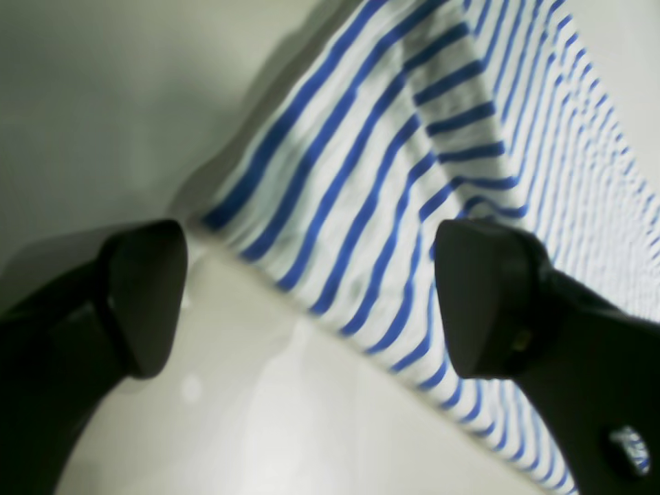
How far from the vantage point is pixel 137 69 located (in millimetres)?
106

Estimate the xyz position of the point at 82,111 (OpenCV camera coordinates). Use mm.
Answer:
(-66, -36, 97)

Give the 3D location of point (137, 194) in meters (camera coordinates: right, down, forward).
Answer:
(-0.054, -0.015, 0.103)

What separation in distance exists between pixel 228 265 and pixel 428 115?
12.8 cm

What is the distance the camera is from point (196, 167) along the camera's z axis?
0.375 feet

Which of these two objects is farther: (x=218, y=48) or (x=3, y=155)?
(x=218, y=48)

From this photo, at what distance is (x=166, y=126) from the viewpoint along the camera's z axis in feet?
0.358

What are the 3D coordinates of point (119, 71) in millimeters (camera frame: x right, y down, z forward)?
(-59, -50, 103)

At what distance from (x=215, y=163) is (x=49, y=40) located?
0.169 feet

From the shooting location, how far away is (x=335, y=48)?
0.153 m

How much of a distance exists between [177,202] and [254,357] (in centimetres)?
5.5

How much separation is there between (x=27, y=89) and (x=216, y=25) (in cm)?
6.0

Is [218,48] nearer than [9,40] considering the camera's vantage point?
No

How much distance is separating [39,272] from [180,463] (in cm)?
6.4

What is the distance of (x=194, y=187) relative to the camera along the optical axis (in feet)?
0.374

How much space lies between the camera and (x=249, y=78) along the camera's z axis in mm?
128

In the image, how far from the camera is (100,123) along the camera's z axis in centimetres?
9.9

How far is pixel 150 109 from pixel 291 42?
0.205 feet

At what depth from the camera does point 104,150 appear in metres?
0.099

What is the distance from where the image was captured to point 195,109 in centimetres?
11.5
